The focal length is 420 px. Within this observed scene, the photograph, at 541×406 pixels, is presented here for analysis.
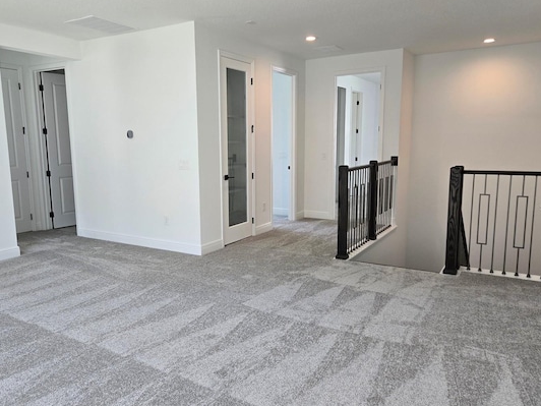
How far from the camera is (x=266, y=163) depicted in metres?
6.24

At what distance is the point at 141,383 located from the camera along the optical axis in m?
2.37

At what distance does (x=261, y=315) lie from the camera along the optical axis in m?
3.29

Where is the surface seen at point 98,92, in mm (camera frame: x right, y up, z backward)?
(-2302, 1479, -5526)

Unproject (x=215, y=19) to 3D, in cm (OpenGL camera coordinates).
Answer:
(-60, 197, -452)

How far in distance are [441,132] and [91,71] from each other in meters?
5.39

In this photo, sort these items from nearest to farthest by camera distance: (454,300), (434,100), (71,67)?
(454,300) < (71,67) < (434,100)

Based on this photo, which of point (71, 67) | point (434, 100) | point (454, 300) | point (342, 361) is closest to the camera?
point (342, 361)

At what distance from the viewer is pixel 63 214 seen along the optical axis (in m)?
6.77

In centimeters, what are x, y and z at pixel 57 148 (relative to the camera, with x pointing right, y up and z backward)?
(-339, 87, -655)

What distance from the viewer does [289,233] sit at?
621 cm

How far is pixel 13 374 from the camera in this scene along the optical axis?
8.01ft

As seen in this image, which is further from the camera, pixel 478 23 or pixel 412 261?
pixel 412 261

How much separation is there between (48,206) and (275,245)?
380 cm

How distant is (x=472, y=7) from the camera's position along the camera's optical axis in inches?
170

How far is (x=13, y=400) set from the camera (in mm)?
2198

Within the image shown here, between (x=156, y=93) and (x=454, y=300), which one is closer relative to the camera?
(x=454, y=300)

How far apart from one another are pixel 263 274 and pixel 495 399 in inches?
95.8

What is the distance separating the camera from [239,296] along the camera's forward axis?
369cm

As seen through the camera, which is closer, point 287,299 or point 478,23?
point 287,299

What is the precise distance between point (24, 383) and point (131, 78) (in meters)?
3.87

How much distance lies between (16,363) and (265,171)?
167 inches

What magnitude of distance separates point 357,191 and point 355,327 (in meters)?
2.45
